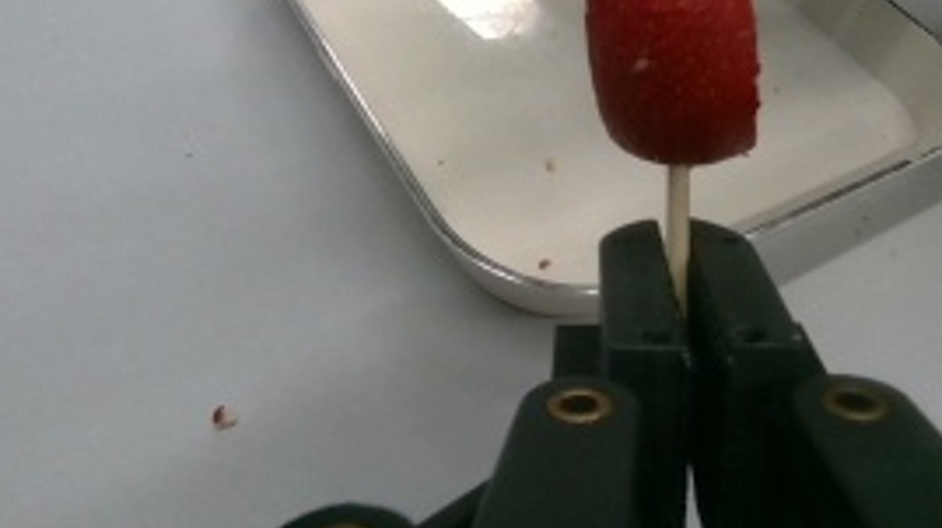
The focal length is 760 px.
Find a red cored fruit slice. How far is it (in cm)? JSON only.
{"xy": [674, 40], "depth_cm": 7.2}
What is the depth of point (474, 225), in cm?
15.6
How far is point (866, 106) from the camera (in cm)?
20.8
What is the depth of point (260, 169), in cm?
15.8
